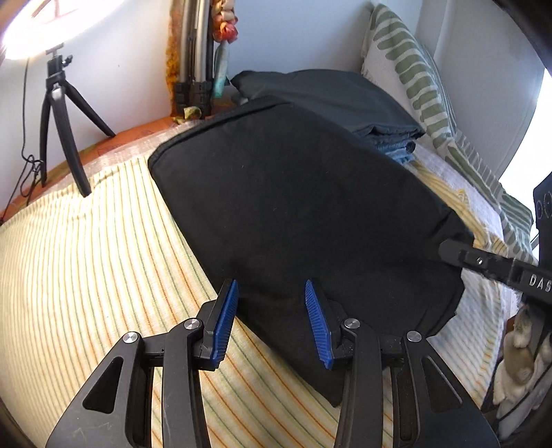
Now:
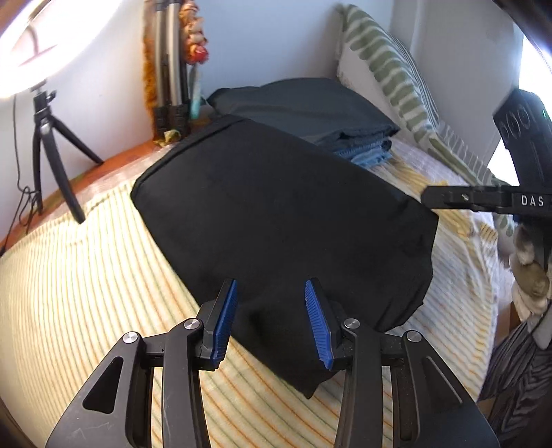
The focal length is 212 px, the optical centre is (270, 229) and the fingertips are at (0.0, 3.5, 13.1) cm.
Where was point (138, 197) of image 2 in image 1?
[154, 172]
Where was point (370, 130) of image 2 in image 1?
[399, 129]
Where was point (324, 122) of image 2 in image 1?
[354, 115]
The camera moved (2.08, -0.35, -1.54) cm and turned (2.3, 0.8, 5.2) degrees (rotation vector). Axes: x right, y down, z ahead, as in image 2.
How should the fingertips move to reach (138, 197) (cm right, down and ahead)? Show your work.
Same point in image 1: (154, 172)
Lens distortion: too large to triangulate
Depth ≈ 18.9 cm
Right of the camera ≈ -13.9 cm
Down from the camera ≈ -3.3 cm
From the fingertips = (right, down, depth) − fingertips = (-13.9, -3.3, 18.9) − (0.0, 3.5, 13.1) = (-13.9, -6.8, 5.8) cm
Would closing now pinch that exact spot? no
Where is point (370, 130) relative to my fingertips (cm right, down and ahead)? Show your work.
Same point in image 1: (399, 129)
Lens distortion: too large to triangulate
Depth ≈ 26.3 cm
Right of the camera ≈ 14.6 cm
Down from the camera ≈ -14.7 cm
From the fingertips = (right, down, depth) − fingertips = (14.6, -14.7, 26.3) − (0.0, 3.5, 13.1) = (14.6, -18.2, 13.2) cm
Would closing now pinch that exact spot? no
